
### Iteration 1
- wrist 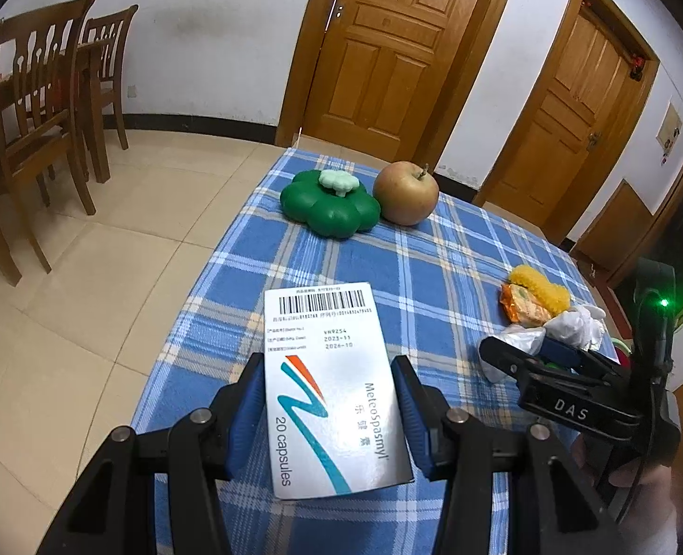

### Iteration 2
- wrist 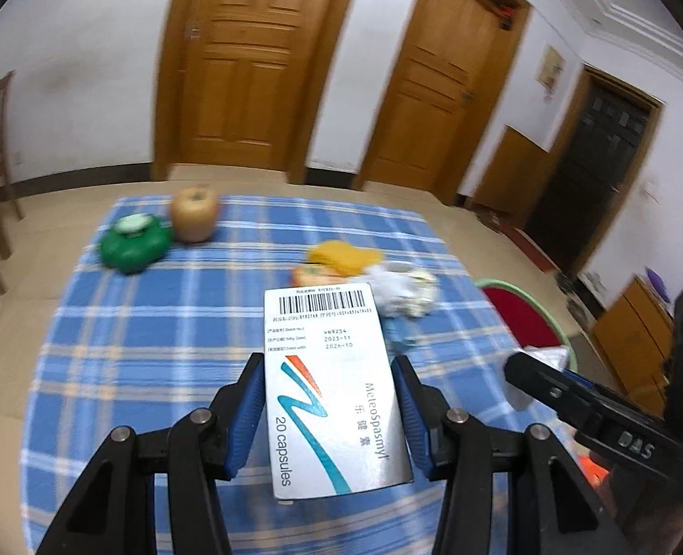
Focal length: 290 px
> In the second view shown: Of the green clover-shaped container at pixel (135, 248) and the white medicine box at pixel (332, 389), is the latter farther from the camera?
nope
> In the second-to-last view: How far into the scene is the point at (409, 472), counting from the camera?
81 millimeters
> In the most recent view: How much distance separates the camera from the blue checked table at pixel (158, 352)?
201 millimeters
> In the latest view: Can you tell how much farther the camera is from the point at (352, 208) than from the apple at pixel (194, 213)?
202 millimeters
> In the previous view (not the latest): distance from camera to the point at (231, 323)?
171 millimeters
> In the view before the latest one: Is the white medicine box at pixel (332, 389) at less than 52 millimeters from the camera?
nope
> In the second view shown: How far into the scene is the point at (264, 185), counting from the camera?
1698 millimeters
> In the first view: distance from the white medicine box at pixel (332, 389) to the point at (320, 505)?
74 millimeters
